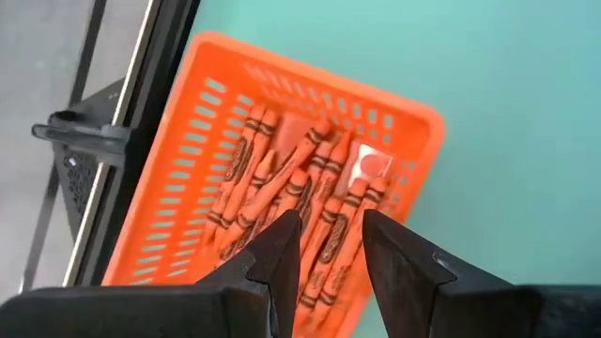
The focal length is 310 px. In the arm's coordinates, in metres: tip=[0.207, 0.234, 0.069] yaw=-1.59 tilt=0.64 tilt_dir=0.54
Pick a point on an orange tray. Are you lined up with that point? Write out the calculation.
Orange tray: pixel (188, 188)
Going straight down, the gripper lands at: (356, 225)
Offset right in the picture ≈ -0.081 m
Offset up in the picture ≈ 0.019 m
Picture right, in the arm's axes = (cos(yaw), sin(yaw)) = (cos(-1.59), sin(-1.59)) = (-0.019, -1.000)
Picture up, in the arm's axes = (-sin(yaw), cos(yaw)) = (1.000, -0.019)
Move = offset right × picture right + offset up × picture up = -0.081 × (-0.019, -1.000) + 0.019 × (1.000, -0.019) = (0.021, 0.081) m
New position = tip + move = (0.207, 0.234) + (0.021, 0.081) = (0.228, 0.315) m
Distance to move = √(0.021² + 0.081²) = 0.084 m
Lined up (within 0.02 m)? 0.084 ≥ 0.02, so no
